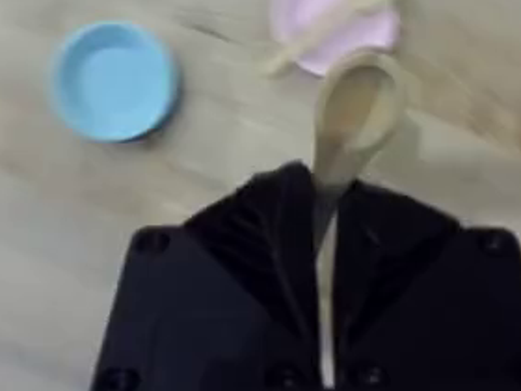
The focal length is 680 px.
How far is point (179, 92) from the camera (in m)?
0.450
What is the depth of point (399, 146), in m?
0.451
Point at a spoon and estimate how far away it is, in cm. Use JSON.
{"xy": [361, 95], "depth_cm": 20.0}
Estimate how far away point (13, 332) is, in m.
0.439
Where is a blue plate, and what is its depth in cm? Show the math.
Location: (114, 88)
Opposite edges: (53, 81), (177, 81)
Size in the image = 177 - 53 = 124 px
Actual size: about 8.0 cm
Distance = focal length * actual size / size in the image = 680 * 8.0 / 124 = 43.9 cm
